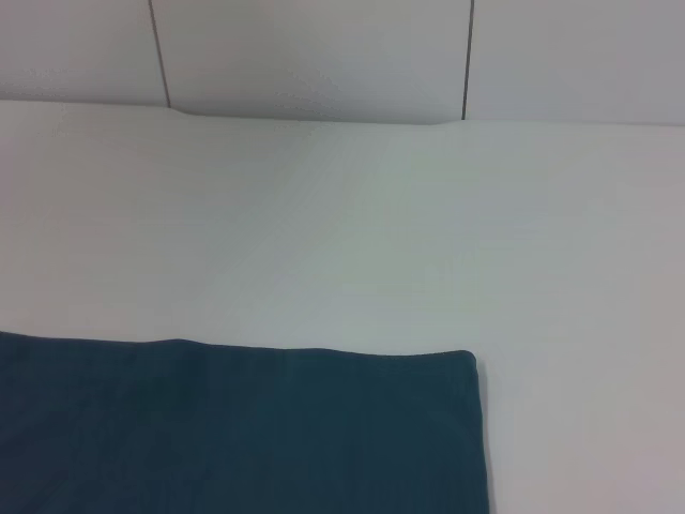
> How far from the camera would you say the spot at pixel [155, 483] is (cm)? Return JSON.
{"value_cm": 35.8}
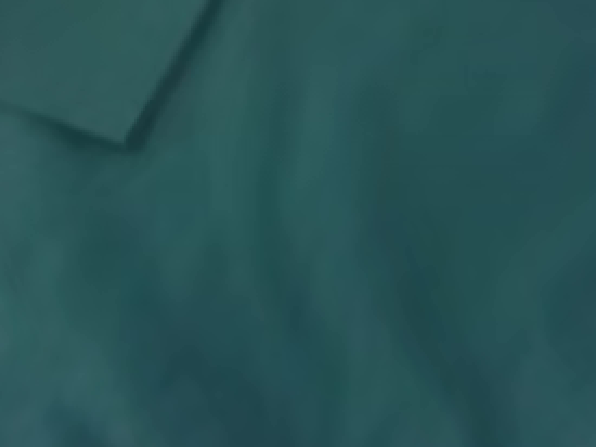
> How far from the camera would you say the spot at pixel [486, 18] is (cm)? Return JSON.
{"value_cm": 36.7}
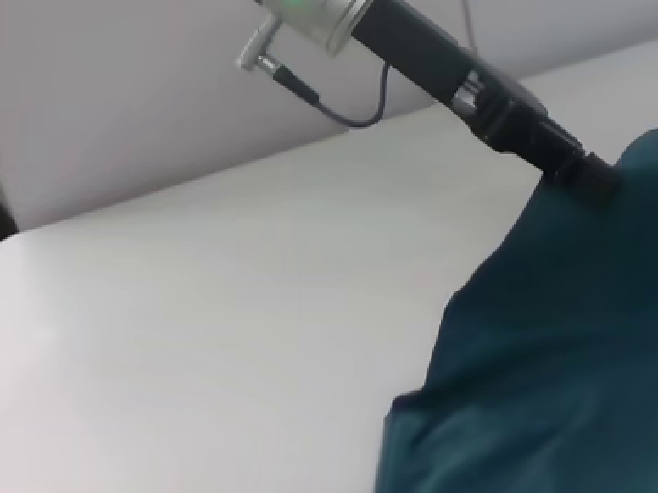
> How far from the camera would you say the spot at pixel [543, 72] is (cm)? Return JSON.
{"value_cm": 87.3}
